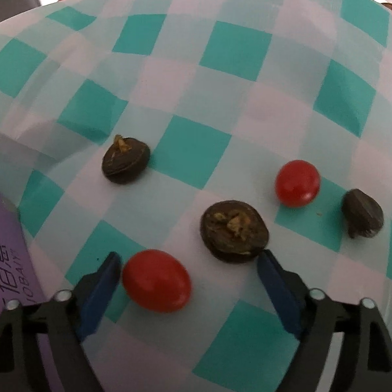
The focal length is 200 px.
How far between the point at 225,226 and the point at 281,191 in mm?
44

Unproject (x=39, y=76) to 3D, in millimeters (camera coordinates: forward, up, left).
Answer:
(119, 112, 142)

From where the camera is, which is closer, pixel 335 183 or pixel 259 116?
pixel 335 183

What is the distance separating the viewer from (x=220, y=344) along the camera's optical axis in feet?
0.302

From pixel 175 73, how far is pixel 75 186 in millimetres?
137

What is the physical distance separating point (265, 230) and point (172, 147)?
9.7cm

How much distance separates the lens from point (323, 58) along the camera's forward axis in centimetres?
11.7

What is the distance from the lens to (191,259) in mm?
117

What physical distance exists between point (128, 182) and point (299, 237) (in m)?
0.128

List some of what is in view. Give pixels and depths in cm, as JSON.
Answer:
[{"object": "dark wrinkled fruit", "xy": [234, 230], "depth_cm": 10.8}, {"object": "red tomato", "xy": [157, 280], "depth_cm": 9.4}]

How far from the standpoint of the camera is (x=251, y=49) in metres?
0.137

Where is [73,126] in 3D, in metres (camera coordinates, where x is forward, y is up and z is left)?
(0.155, 0.066, 0.113)

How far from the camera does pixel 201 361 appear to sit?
0.088 metres

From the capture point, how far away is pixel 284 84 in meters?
0.140

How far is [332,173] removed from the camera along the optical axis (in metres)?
0.132

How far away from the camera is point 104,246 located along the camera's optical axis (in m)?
0.126

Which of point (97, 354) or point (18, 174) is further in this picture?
point (18, 174)

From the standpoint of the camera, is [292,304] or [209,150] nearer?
[292,304]
